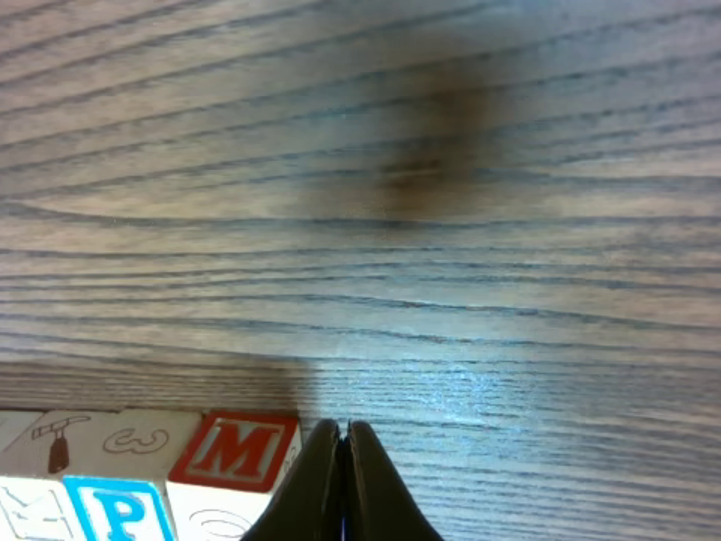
Which way should I jog the tool to line it up with the W-sided cube @ (233, 465), left or right? Use a full sentence.
To bring the tool in line with the W-sided cube @ (233, 465), nudge it left.
in gripper frame, up/down to the W-sided cube @ (233, 465)? Use a full sentence.
The up/down offset of the W-sided cube @ (233, 465) from the tool axis, in the tool frame, is 34 mm down.
how far do the fingers have to go forward to get to the W-sided cube @ (233, 465)
Use a full sentence.
For the fingertips to be even with the W-sided cube @ (233, 465), the arm must advance 27 mm.
